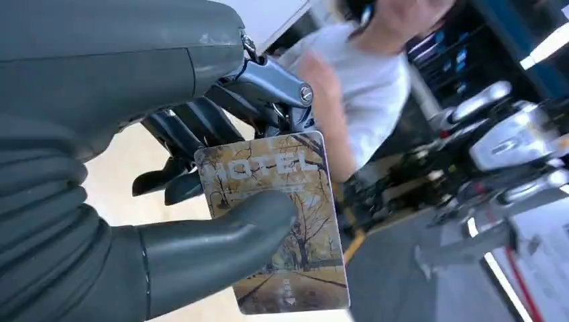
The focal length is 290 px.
Q1. For this image, determine the depth of the spot at pixel [531, 118].
A1. 1.28 m

Q2. Checking: how far is the spot at pixel [551, 302] from my camera right now?
A2. 3.51 m

Q3. How far would I have to move to get from the spot at pixel [449, 150] to the spot at pixel [551, 302] in a straight line?
A3. 3.54 m

Q4. How distant is the spot at pixel [464, 141] from the spot at pixel [496, 153]?
A4. 0.16 m

Q5. How far does the camera sit from the spot at pixel [496, 153]?
A5. 1.35 m

